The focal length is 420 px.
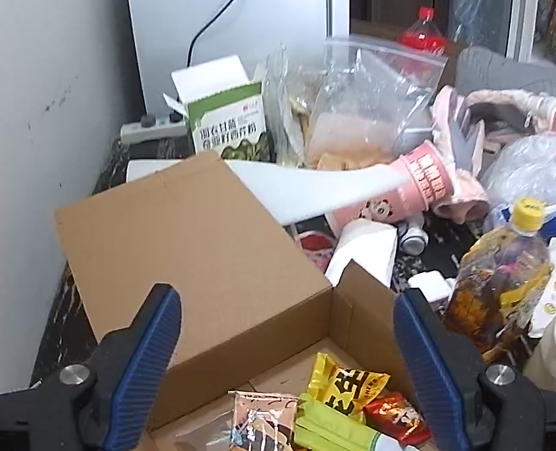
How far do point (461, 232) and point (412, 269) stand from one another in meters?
0.12

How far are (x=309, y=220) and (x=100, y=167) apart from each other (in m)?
0.47

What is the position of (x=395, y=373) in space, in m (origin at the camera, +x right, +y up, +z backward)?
(0.114, -0.149, -0.381)

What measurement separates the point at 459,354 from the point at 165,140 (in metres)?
0.85

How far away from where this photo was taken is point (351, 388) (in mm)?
371

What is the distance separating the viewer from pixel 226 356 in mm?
375

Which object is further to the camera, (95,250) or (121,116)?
(121,116)

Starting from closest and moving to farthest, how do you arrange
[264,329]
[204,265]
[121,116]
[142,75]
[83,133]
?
1. [264,329]
2. [204,265]
3. [83,133]
4. [142,75]
5. [121,116]

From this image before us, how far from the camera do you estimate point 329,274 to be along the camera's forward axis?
481 mm

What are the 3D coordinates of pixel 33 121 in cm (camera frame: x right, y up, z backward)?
(-35.8, 14.3, -51.6)

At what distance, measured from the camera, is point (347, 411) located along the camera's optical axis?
0.36 meters

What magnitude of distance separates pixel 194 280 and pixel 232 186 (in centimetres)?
14.1

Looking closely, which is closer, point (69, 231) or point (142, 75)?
point (69, 231)

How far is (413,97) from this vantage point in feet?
1.84

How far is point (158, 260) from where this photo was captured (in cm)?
41.8

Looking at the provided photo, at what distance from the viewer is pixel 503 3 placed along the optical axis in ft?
5.18

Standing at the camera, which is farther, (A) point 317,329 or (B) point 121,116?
(B) point 121,116

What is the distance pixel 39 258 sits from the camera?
1.691 feet

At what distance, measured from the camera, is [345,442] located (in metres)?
0.33

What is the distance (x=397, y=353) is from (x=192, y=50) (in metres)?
0.79

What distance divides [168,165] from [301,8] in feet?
1.81

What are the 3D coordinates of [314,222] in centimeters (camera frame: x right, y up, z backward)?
(5.5, 0.4, -61.7)

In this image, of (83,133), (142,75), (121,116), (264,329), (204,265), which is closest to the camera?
(264,329)
